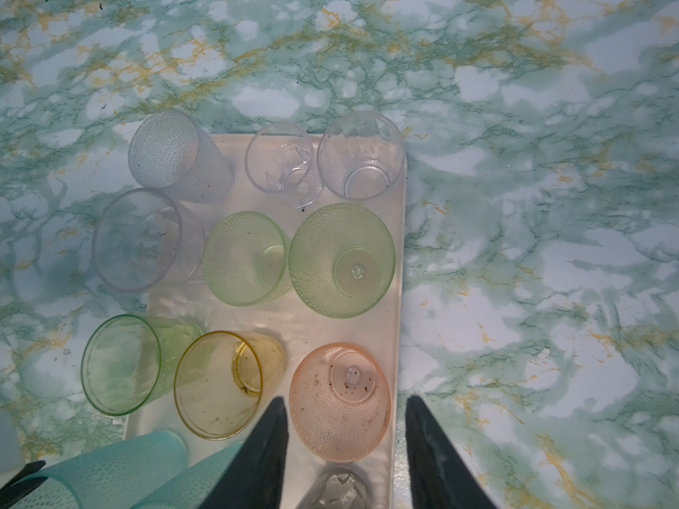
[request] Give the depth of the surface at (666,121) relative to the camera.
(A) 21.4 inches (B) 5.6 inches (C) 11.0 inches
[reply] (C) 11.0 inches
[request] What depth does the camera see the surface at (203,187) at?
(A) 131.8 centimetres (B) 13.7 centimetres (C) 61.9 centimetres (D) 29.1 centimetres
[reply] (D) 29.1 centimetres
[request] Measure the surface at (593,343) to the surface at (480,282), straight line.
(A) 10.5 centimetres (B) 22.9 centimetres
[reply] (A) 10.5 centimetres
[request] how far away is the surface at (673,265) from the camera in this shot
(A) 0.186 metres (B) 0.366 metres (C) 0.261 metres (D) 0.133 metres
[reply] (C) 0.261 metres
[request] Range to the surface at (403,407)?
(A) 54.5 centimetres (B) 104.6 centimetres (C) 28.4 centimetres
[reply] (C) 28.4 centimetres
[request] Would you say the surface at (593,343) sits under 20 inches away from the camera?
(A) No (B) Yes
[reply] (B) Yes
